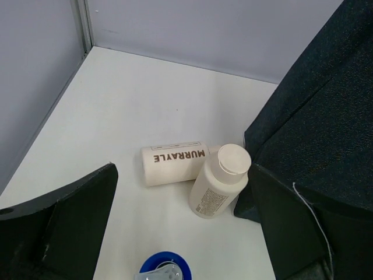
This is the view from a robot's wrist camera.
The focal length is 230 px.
Say the depth of the cream labelled bottle at (175, 164). In meters, please. Digits only. 0.382
the depth at the upright beige bottle at (218, 185) (meters)? Digits only. 0.313
Need depth of the surface at (221, 56) from the camera. In meters, please. Digits only. 0.649
What's the depth of the surface at (112, 55) in this frame (meters)? Digits only. 0.625
What depth would a depth sensor at the camera report for the surface at (45, 39) (meters)? Digits only. 0.467
Along the viewing direction, how far away is the surface at (318, 112) (meters)? Digits only. 0.270
Please report how much more distance separates the camera from the surface at (139, 115) than from the surface at (127, 260). In meters, please. Digits only. 0.172
What is the depth value of the surface at (65, 20) (meters)? Digits only. 0.528
